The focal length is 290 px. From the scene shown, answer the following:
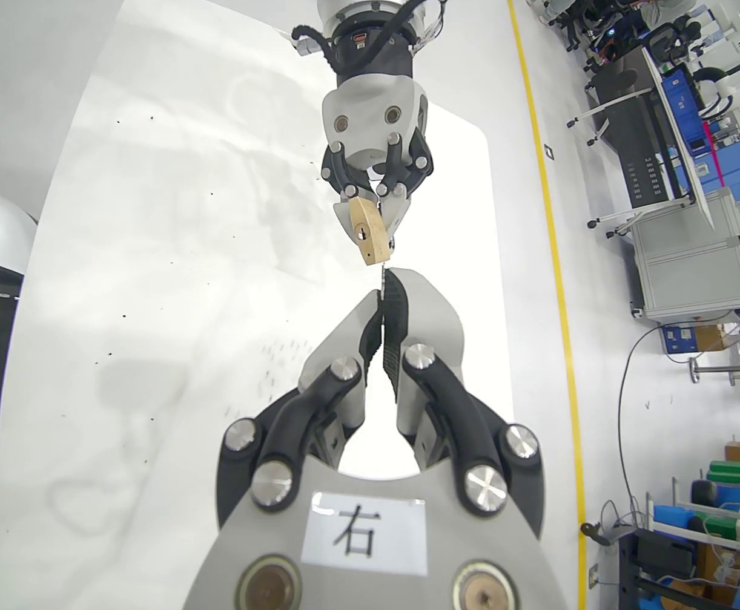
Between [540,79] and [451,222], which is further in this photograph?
[540,79]

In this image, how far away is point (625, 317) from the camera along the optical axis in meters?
2.41

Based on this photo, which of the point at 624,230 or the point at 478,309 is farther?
the point at 624,230

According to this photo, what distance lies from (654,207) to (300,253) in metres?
3.00

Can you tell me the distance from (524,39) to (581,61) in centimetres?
143.6

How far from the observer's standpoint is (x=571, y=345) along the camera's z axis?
1927mm

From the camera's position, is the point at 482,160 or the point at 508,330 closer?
the point at 482,160

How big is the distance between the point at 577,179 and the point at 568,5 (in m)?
2.23

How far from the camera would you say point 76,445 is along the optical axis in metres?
0.23

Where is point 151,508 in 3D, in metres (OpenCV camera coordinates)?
(-0.189, 0.177, 0.240)

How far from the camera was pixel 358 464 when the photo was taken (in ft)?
1.08

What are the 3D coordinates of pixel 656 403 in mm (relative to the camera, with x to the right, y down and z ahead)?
(2543, 882, 2429)

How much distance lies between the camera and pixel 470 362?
435 millimetres

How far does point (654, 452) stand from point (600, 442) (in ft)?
3.14

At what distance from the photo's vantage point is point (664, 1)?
252.4 centimetres

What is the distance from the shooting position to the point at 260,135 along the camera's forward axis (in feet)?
1.11

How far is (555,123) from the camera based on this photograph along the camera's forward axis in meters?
2.49
